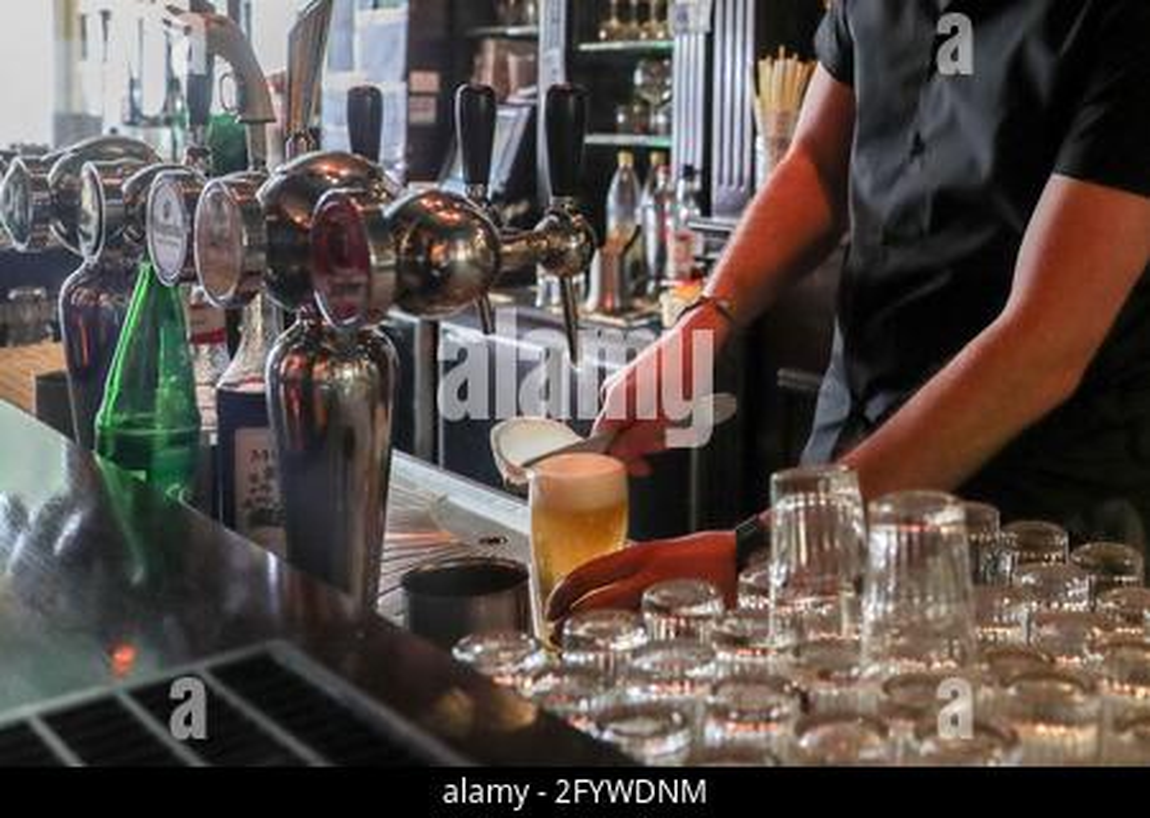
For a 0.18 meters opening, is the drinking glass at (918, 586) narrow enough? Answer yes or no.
yes
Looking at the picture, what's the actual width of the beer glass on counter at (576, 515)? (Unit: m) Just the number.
0.09
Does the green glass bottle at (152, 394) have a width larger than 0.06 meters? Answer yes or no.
yes
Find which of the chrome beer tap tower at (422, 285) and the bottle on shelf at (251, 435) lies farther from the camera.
bottle on shelf
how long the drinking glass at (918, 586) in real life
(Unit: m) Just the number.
0.12
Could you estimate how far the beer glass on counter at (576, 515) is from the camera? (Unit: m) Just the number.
1.98
